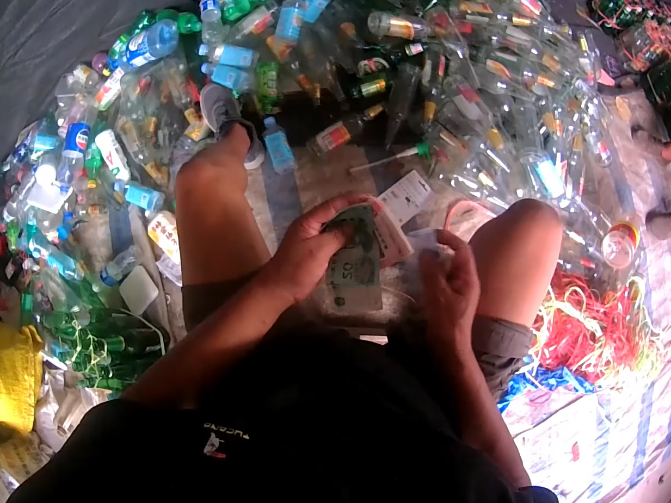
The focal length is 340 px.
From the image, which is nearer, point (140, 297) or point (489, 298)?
point (489, 298)

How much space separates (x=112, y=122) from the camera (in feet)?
2.811

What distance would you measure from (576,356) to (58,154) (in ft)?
5.590

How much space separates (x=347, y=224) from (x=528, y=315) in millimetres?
283

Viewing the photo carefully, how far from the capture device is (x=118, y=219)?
88.5 centimetres

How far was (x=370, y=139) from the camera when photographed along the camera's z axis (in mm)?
912

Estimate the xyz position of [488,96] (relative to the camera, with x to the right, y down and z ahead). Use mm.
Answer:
(461, -454, 845)

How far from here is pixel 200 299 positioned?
44.4 centimetres

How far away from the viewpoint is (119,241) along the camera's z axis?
0.881m

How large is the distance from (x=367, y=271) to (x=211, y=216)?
217mm

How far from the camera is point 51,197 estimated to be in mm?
752

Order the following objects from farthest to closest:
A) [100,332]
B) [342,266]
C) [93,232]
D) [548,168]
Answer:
[93,232] > [548,168] > [100,332] > [342,266]

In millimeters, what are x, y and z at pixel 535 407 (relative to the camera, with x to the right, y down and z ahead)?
(615, 482, 809)

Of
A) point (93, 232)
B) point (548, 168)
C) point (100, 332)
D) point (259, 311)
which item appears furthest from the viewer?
point (93, 232)

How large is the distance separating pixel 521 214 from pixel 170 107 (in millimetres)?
1016

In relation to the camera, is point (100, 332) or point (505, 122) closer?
point (100, 332)

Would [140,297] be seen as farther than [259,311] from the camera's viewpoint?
Yes

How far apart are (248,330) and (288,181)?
611 mm

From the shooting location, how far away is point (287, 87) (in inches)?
37.30

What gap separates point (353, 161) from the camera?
91.1 cm

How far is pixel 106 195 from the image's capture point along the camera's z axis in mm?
887

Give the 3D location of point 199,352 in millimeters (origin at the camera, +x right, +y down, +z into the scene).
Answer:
(-155, 118, 351)

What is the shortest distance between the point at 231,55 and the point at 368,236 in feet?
2.374
